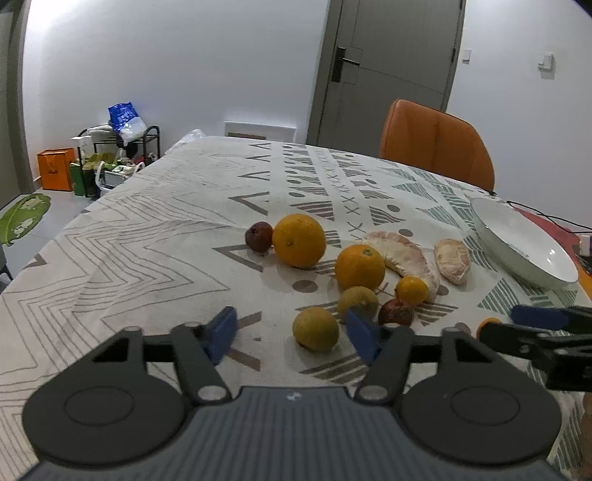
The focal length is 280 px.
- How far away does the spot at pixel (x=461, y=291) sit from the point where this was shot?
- 22.4cm
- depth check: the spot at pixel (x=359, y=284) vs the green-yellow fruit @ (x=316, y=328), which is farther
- The spot at pixel (x=359, y=284)
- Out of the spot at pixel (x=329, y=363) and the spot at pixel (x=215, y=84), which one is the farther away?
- The spot at pixel (x=215, y=84)
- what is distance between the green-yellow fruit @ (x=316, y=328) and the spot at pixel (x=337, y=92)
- 169.1cm
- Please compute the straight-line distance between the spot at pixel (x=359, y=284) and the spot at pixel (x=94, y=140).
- 202.3cm
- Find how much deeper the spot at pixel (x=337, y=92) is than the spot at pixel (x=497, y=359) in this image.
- 142.7cm
